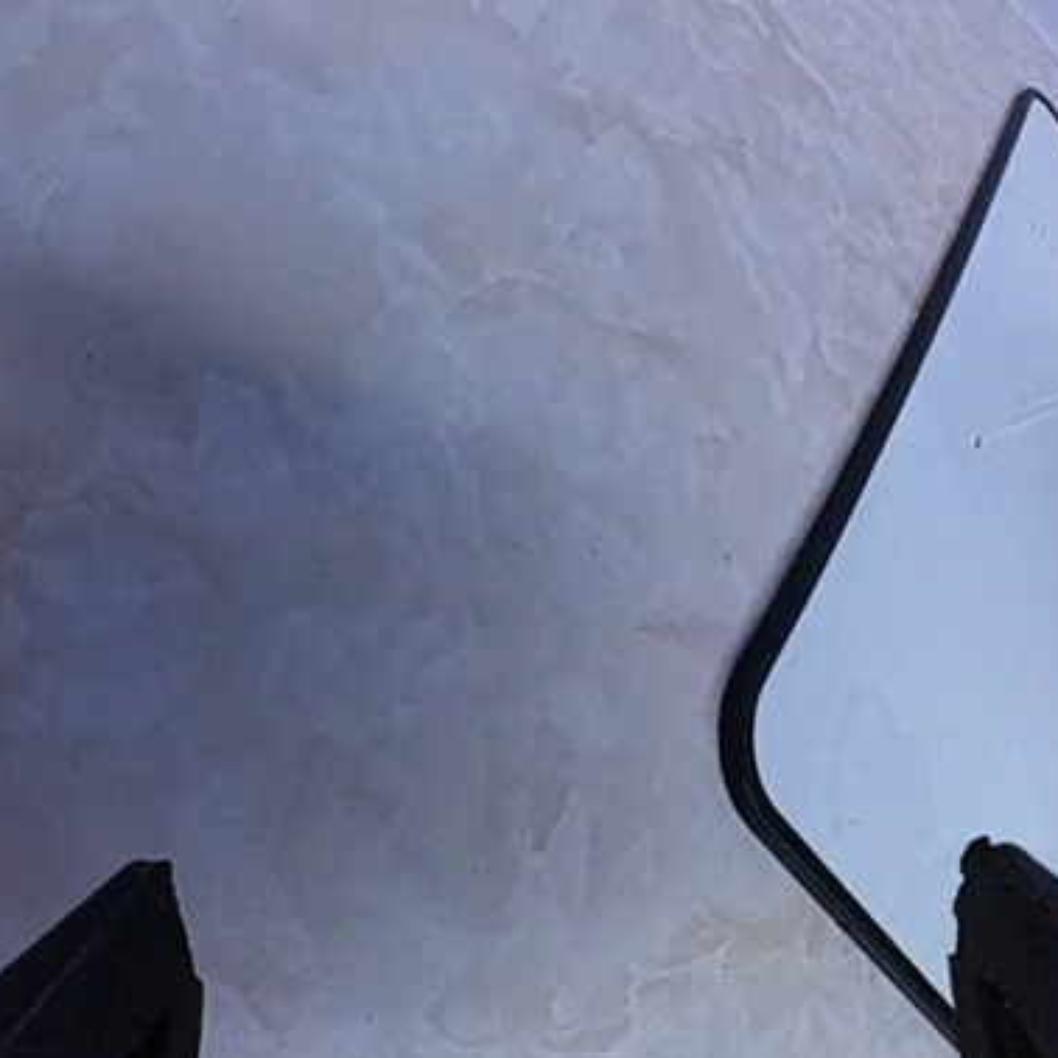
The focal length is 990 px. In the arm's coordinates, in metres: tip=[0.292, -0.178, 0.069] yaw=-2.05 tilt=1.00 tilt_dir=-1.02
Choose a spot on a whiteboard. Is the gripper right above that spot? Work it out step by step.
Whiteboard: at (989, 650)
Where the gripper would land: (318, 869)
Error right in the image ~ 0.207 m
Error up in the image ~ 0.043 m
Image right, in the arm's axes = (cos(yaw), sin(yaw)) = (cos(-2.05), sin(-2.05)) = (-0.461, -0.887)
Image up, in the arm's axes = (-sin(yaw), cos(yaw)) = (0.887, -0.461)
Move = error right * image right + error up * image up = 0.207 * (-0.461, -0.887) + 0.043 * (0.887, -0.461) = (-0.057, -0.203) m
New position = tip + move = (0.292, -0.178) + (-0.057, -0.203) = (0.235, -0.381) m
Length of the move = sqrt((-0.057)**2 + (-0.203)**2) = 0.211 m
Lined up (within 0.02 m)? 0.211 >= 0.02, so no
